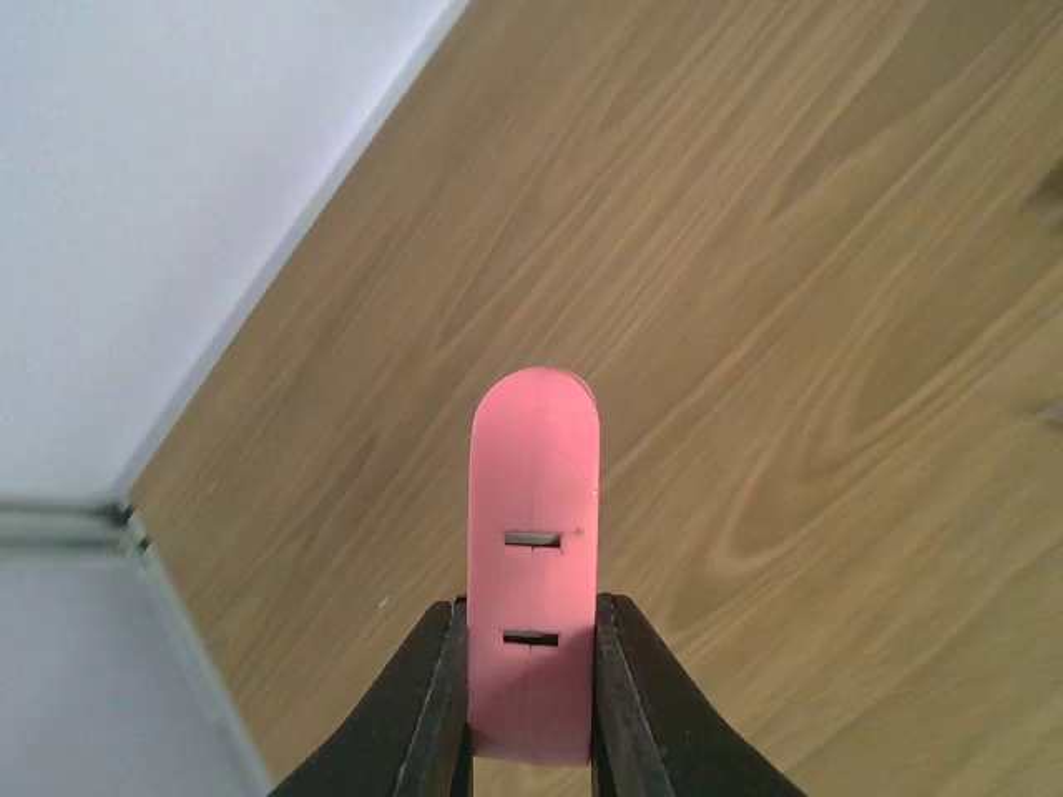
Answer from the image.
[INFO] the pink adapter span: 5.0 cm.
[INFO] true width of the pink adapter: 1.6 cm.
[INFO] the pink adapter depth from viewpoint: 8.3 cm.
